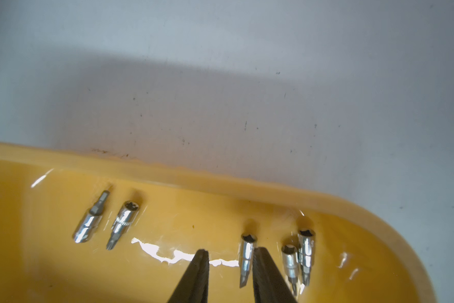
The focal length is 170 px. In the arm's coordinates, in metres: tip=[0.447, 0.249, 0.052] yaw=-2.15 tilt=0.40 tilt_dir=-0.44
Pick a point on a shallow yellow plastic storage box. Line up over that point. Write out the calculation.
Shallow yellow plastic storage box: pixel (30, 191)
Spot straight below the gripper: (223, 223)
Offset right in the image ≈ -0.149 m
Offset up in the image ≈ 0.020 m
Image right, in the arm's axes = (cos(yaw), sin(yaw)) = (cos(-2.15), sin(-2.15)) = (-0.547, -0.837)
Image up, in the arm's axes = (-sin(yaw), cos(yaw)) = (0.837, -0.547)
Move = offset right · image right + offset up · image up = -0.149 · (-0.547, -0.837) + 0.020 · (0.837, -0.547) = (0.098, 0.114) m
Target = tip + move = (0.447, 0.249) + (0.098, 0.114) = (0.545, 0.363) m
Distance to move = √(0.098² + 0.114²) = 0.150 m
Lined up already (within 0.02 m)? 0.150 ≥ 0.02, so no
